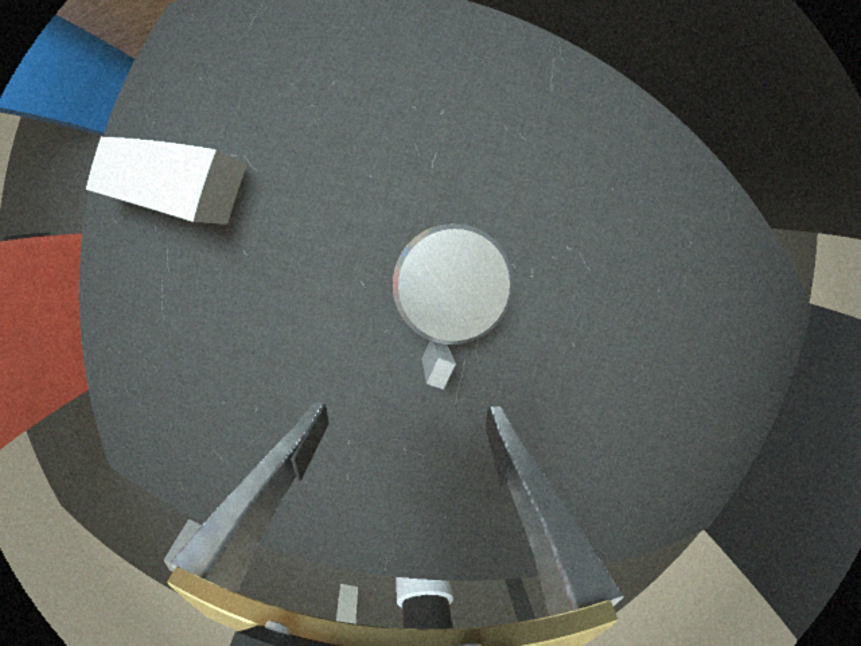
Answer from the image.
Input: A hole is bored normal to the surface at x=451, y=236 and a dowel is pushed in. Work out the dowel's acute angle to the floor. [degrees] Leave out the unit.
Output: 88
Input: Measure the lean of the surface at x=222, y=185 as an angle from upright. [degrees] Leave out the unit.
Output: 0
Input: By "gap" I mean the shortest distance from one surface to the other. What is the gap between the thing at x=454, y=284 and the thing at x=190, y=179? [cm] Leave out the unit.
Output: 15.1
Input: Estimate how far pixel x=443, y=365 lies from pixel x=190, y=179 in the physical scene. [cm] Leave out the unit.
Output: 22.6
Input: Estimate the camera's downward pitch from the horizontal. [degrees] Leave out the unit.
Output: 75
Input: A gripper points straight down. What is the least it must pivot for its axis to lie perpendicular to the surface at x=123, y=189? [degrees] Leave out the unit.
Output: 0
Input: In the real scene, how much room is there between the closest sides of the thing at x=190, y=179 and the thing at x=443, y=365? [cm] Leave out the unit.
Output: 20.0
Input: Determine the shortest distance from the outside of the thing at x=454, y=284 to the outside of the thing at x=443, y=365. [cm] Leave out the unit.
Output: 0.4
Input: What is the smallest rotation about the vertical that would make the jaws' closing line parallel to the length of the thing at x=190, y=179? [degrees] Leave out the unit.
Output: 20
